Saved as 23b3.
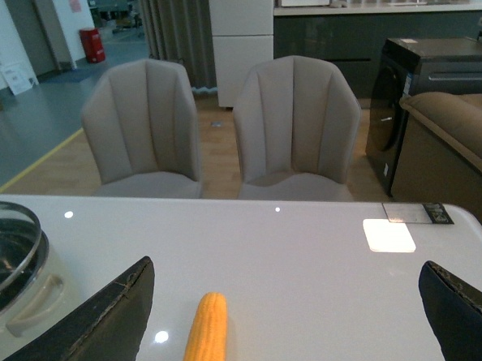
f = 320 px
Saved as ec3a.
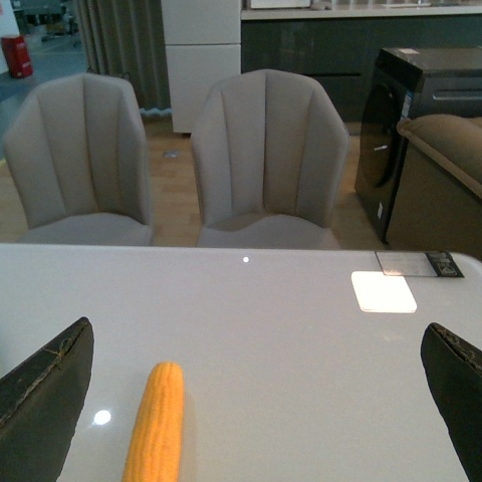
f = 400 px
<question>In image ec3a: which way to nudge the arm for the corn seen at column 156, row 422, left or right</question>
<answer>Left.</answer>
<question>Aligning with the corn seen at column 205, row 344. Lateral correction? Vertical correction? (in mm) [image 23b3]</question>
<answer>Left 74 mm and down 274 mm.</answer>
